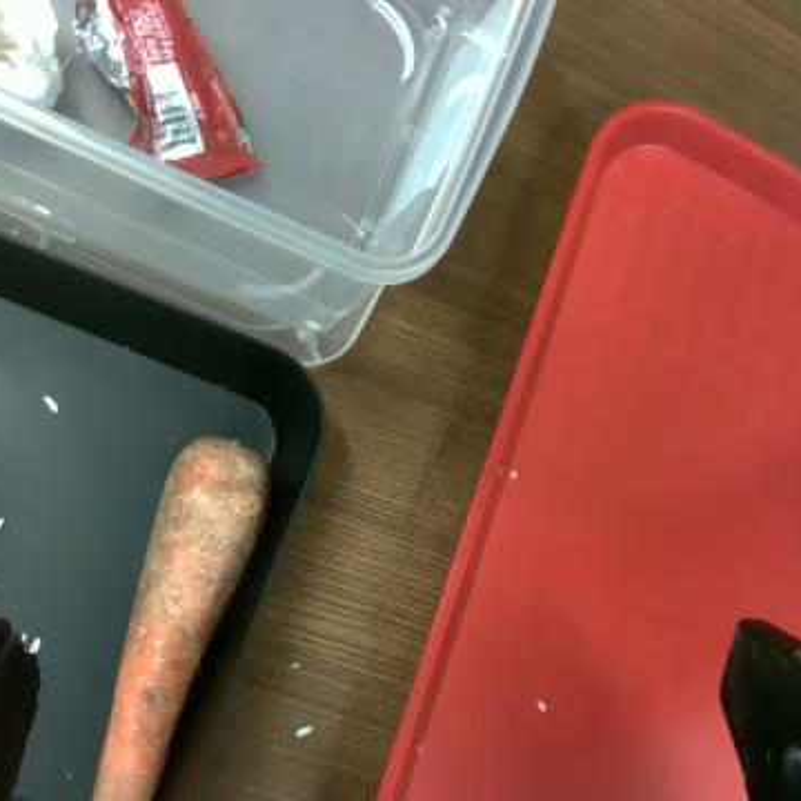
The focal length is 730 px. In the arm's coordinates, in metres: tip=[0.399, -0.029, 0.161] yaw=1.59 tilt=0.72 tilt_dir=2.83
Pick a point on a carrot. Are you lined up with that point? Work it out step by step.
Carrot: pixel (181, 588)
Spot straight below the gripper: (247, 598)
Offset right in the picture ~ -0.021 m
Offset up in the picture ~ 0.004 m
Picture right, in the arm's axes = (cos(yaw), sin(yaw)) = (cos(1.59), sin(1.59)) = (-0.019, 1.000)
Picture up, in the arm's axes = (-sin(yaw), cos(yaw)) = (-1.000, -0.019)
Move = offset right * picture right + offset up * picture up = -0.021 * (-0.019, 1.000) + 0.004 * (-1.000, -0.019) = (-0.004, -0.021) m
Goal = tip + move = (0.399, -0.029) + (-0.004, -0.021) = (0.395, -0.050) m
Length of the move = sqrt((-0.004)**2 + (-0.021)**2) = 0.021 m
Lined up (within 0.02 m)? 0.021 >= 0.02, so no
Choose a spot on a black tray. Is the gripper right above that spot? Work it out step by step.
Black tray: pixel (114, 379)
Spot straight below the gripper: (247, 598)
Offset right in the picture ~ -0.049 m
Offset up in the picture ~ 0.077 m
Picture right, in the arm's axes = (cos(yaw), sin(yaw)) = (cos(1.59), sin(1.59)) = (-0.019, 1.000)
Picture up, in the arm's axes = (-sin(yaw), cos(yaw)) = (-1.000, -0.019)
Move = offset right * picture right + offset up * picture up = -0.049 * (-0.019, 1.000) + 0.077 * (-1.000, -0.019) = (-0.076, -0.050) m
Goal = tip + move = (0.399, -0.029) + (-0.076, -0.050) = (0.323, -0.079) m
Length of the move = sqrt((-0.076)**2 + (-0.050)**2) = 0.091 m
Lined up (within 0.02 m)? 0.091 >= 0.02, so no
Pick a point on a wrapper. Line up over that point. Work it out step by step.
Wrapper: pixel (167, 78)
Spot straight below the gripper: (247, 598)
Offset right in the picture ~ -0.038 m
Offset up in the picture ~ 0.188 m
Picture right, in the arm's axes = (cos(yaw), sin(yaw)) = (cos(1.59), sin(1.59)) = (-0.019, 1.000)
Picture up, in the arm's axes = (-sin(yaw), cos(yaw)) = (-1.000, -0.019)
Move = offset right * picture right + offset up * picture up = -0.038 * (-0.019, 1.000) + 0.188 * (-1.000, -0.019) = (-0.187, -0.042) m
Goal = tip + move = (0.399, -0.029) + (-0.187, -0.042) = (0.212, -0.071) m
Length of the move = sqrt((-0.187)**2 + (-0.042)**2) = 0.192 m
Lined up already (within 0.02 m)? 0.192 >= 0.02, so no
